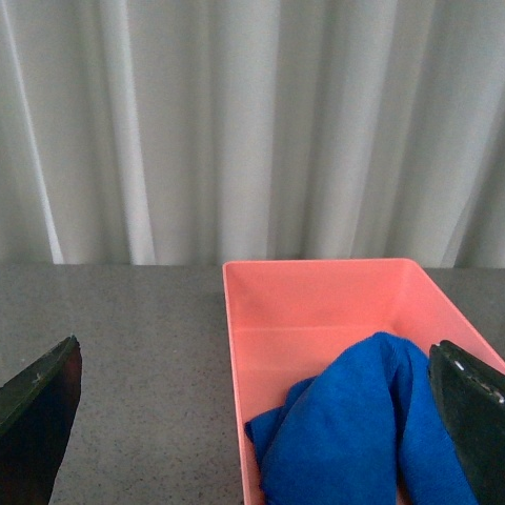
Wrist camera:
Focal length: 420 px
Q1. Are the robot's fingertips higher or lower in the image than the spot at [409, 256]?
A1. lower

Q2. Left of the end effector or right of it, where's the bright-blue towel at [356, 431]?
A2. right

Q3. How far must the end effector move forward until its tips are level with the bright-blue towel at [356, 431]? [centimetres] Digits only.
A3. 15.2

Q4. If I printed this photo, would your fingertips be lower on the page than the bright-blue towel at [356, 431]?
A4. no

